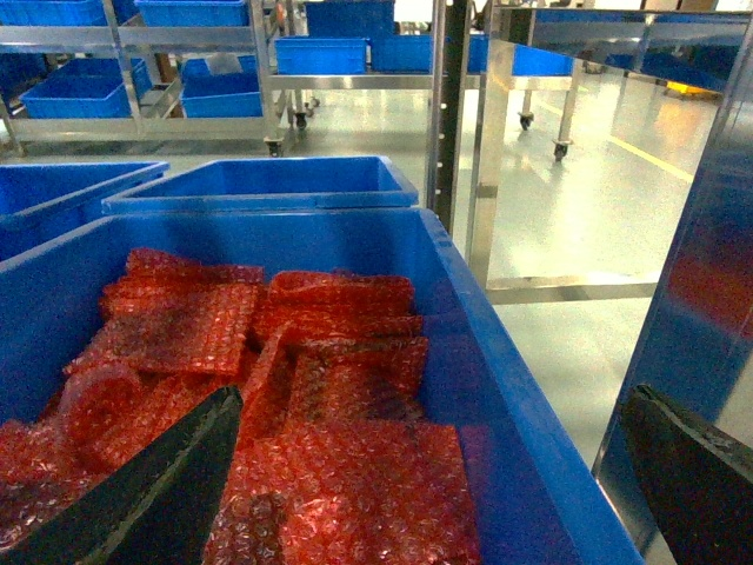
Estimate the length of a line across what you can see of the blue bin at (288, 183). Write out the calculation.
Physical span ≈ 34.7 cm
Edges: (136, 187), (408, 181)
Span in the image = √((408 − 136)² + (187 − 181)²) = 272 px
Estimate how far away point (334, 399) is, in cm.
35.2
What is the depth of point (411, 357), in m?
0.422
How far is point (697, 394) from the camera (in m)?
0.180
